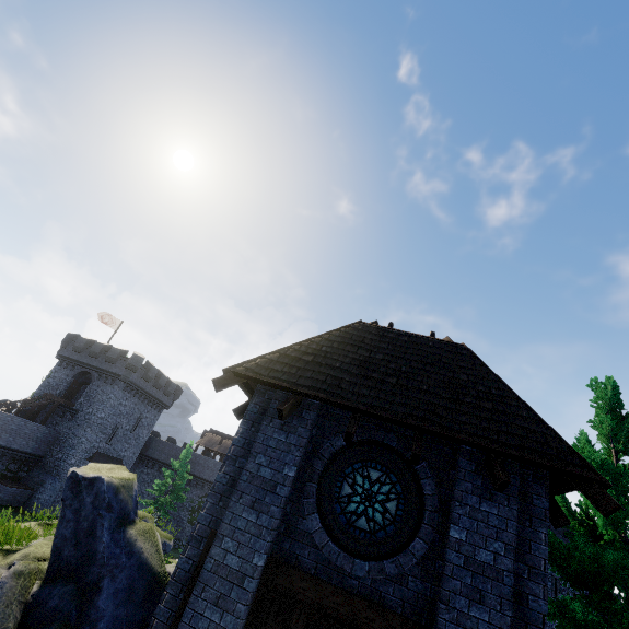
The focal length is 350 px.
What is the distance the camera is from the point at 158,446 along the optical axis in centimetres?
4812

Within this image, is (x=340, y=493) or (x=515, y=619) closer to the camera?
(x=515, y=619)

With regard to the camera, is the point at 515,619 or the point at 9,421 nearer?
the point at 515,619

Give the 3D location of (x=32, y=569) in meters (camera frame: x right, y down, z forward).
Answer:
(-5.14, 4.68, 6.17)

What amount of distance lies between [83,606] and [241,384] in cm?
465

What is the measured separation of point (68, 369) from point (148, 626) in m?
43.6

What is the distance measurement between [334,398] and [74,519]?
5605 mm

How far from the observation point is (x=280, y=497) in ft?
20.9

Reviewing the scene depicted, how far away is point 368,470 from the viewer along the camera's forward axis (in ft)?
23.0

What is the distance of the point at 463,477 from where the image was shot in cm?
621

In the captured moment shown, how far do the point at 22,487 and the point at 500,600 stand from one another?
137 ft

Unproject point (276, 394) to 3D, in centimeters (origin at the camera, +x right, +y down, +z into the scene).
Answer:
(-83, 178, 750)

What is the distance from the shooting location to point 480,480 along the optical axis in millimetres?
6146

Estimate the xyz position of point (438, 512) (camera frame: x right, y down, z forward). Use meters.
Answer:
(2.22, 3.61, 6.22)

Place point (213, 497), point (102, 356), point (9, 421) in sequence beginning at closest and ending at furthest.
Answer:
1. point (213, 497)
2. point (9, 421)
3. point (102, 356)

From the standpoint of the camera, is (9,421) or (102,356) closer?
(9,421)

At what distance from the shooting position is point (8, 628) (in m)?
5.23

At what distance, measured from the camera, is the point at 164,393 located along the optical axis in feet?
148

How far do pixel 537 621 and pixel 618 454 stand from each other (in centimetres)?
650

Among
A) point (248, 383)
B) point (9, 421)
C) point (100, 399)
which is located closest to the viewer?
point (248, 383)

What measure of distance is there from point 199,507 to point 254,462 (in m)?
45.0

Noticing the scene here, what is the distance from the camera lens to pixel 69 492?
22.9 ft

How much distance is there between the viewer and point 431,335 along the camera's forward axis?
397 inches
